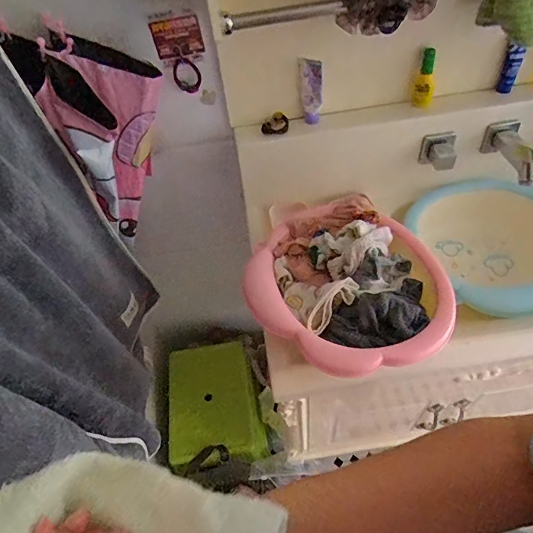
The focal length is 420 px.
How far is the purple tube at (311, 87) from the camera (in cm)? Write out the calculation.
Endpoints: (310, 59), (313, 124)
True span ~ 11.3 cm
Apparent span = sqrt((313 - 310)**2 + (124 - 59)**2) = 65 px
Distance from the camera = focal length * true span / apparent span = 420 * 11.3 / 65 = 73.0 cm
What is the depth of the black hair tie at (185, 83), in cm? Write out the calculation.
Endpoints: (186, 57), (186, 93)
True span ~ 5.8 cm
Apparent span = 93 - 57 = 36 px
Distance from the camera = focal length * true span / apparent span = 420 * 5.8 / 36 = 67.7 cm
